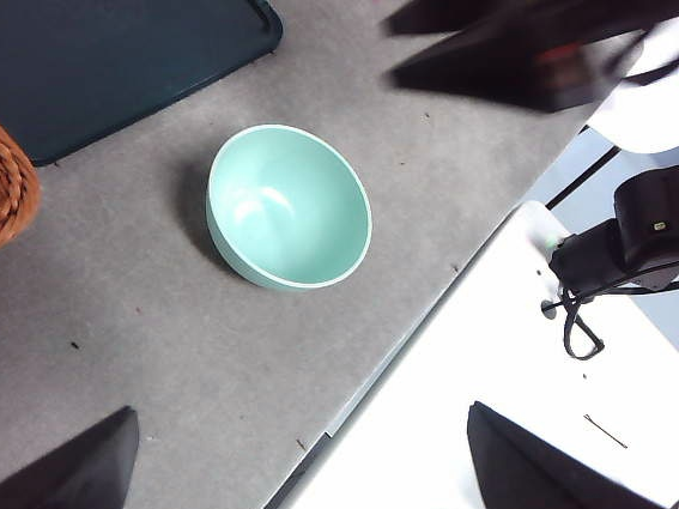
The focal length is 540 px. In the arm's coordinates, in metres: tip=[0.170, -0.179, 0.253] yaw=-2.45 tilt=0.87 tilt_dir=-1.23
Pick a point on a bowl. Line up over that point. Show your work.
Bowl: at (290, 207)
Where the gripper would land: (155, 496)
Offset right in the picture ≈ 0.077 m
Offset up in the picture ≈ 0.213 m
Picture right, in the arm's axes = (cos(yaw), sin(yaw)) = (cos(-2.45), sin(-2.45)) = (-0.770, -0.638)
Picture up, in the arm's axes = (-sin(yaw), cos(yaw)) = (0.638, -0.770)
Move = offset right * picture right + offset up * picture up = 0.077 * (-0.770, -0.638) + 0.213 * (0.638, -0.770) = (0.077, -0.213) m
Target = tip + move = (0.170, -0.179) + (0.077, -0.213) = (0.247, -0.392) m
Length of the move = sqrt(0.077^2 + (-0.213)^2) = 0.226 m
Lined up before the move (within 0.02 m)? 0.226 >= 0.02, so no
